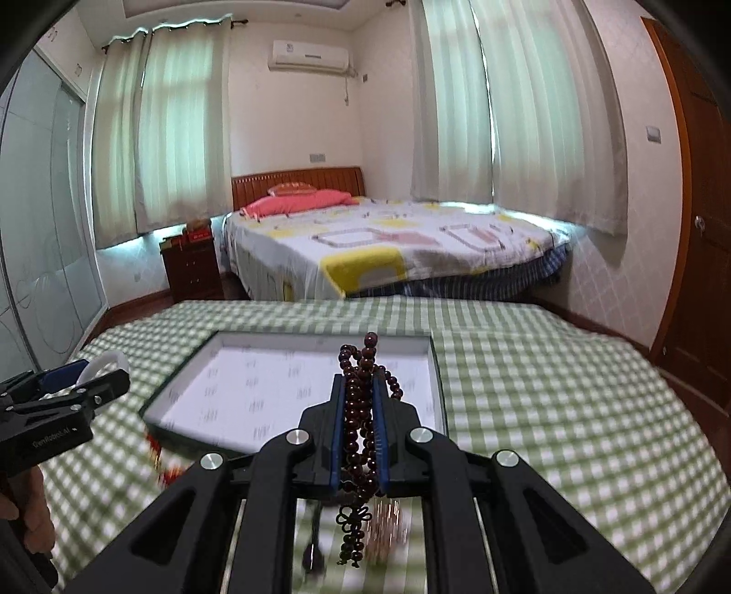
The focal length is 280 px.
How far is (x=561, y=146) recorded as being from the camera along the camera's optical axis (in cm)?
96.0

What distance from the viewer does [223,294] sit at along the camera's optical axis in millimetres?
2080

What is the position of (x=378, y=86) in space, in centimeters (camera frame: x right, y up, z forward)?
(20.3, 220.8, 204.0)

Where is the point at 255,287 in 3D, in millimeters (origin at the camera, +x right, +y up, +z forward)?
(-474, 122, 1240)

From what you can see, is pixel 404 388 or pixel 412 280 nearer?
pixel 404 388

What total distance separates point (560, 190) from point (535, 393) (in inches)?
53.82

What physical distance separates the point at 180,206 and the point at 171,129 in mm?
725

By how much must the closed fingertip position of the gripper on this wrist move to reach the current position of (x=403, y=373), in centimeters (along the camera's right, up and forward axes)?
(5.6, -3.8, 20.8)

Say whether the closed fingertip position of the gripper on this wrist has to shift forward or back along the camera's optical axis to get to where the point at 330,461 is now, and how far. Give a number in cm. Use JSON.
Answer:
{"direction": "back", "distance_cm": 6.1}

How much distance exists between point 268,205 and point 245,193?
0.436m

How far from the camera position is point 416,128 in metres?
1.772

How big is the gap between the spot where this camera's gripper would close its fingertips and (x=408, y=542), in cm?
13.8

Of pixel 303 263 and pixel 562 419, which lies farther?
pixel 303 263

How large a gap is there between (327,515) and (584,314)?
5.539 feet

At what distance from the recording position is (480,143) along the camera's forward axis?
4.580 feet

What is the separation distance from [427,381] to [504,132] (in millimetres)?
1672

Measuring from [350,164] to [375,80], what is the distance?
98.9 cm

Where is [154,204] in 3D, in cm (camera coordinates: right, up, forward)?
(-165.2, 89.3, 171.1)

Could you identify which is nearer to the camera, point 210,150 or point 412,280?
point 412,280

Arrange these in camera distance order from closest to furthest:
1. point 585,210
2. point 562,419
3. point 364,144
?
1. point 562,419
2. point 585,210
3. point 364,144

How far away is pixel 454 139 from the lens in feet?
5.048

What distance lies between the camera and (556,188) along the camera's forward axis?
1.078 meters

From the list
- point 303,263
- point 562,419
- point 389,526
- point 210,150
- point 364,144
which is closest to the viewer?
point 389,526

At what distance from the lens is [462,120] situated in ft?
4.698

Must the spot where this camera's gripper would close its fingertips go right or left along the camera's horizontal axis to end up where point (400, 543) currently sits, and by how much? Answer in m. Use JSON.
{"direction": "right", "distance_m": 0.031}

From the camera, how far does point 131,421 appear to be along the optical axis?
25.3 centimetres

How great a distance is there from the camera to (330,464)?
0.067 metres
